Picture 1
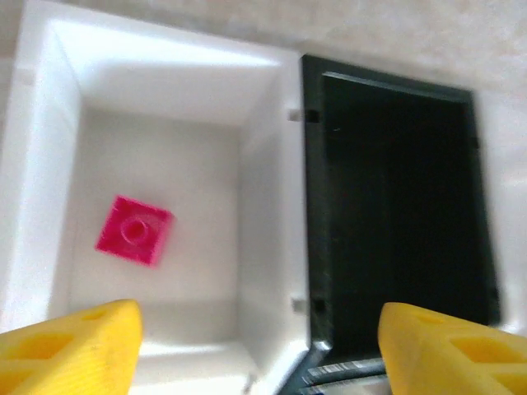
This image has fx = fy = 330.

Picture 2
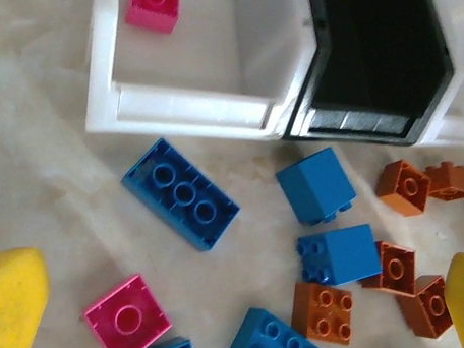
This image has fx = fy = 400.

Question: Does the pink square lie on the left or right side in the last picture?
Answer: left

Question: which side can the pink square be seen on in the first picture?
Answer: left

